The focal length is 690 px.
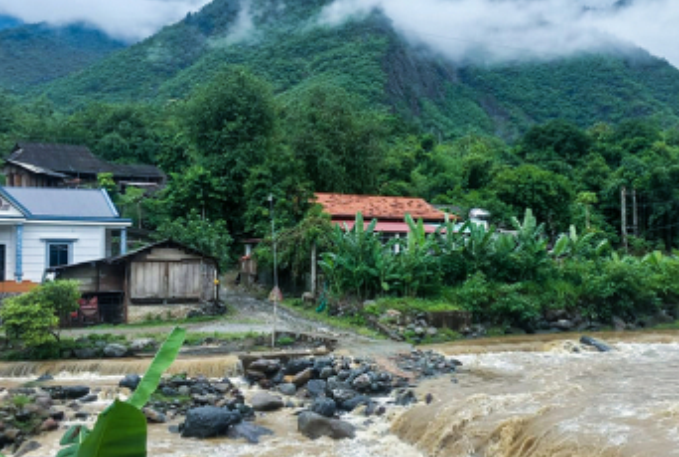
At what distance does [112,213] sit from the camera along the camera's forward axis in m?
27.2

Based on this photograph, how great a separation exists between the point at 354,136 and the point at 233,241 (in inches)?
382

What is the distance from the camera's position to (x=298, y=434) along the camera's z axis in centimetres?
1263

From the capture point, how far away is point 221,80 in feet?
126

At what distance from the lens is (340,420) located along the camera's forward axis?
1319 centimetres

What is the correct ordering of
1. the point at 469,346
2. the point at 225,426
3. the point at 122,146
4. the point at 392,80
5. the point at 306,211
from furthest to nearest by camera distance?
the point at 392,80 → the point at 122,146 → the point at 306,211 → the point at 469,346 → the point at 225,426

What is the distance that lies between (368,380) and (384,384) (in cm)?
36

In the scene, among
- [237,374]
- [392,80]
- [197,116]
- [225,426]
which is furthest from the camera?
[392,80]

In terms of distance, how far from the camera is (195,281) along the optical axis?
933 inches

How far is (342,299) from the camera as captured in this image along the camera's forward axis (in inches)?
1005

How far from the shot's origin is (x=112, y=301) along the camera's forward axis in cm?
2310

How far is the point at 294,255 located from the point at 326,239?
1.82 m

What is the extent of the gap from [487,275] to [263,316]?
8.10 meters

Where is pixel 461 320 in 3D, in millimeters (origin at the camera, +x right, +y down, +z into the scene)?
(4148, 3122, 23129)

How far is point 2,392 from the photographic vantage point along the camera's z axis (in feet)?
52.8

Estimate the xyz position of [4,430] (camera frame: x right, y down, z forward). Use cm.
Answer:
(-571, 348, 1290)

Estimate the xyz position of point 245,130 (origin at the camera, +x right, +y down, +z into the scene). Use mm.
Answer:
(-4786, -5119, 36874)

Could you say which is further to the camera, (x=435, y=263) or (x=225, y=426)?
(x=435, y=263)

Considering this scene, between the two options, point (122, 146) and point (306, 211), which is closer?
point (306, 211)

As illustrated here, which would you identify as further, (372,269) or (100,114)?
(100,114)

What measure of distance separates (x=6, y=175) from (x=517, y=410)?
33.4 metres

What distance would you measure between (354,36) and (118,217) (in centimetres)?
5569

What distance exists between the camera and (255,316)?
24249 mm
